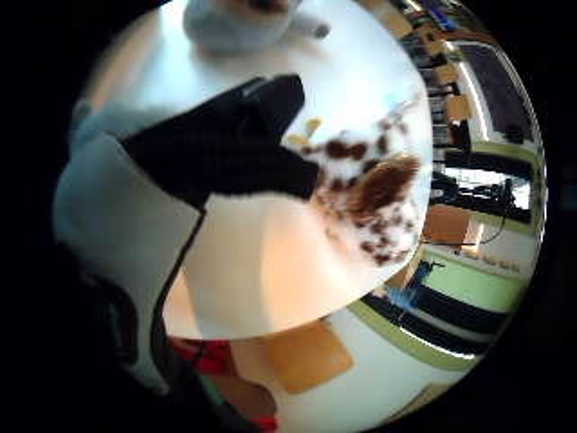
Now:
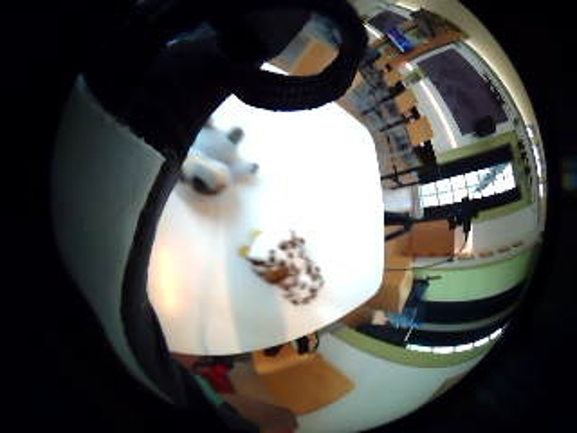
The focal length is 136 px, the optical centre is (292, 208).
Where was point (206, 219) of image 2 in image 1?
[200, 73]
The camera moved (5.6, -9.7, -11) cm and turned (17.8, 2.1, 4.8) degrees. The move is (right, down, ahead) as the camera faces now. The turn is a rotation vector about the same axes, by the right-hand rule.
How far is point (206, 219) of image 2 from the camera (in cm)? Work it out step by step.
In image 1: (200, 73)
Lens distortion: too large to triangulate
Depth by eye ~ 20.0 cm
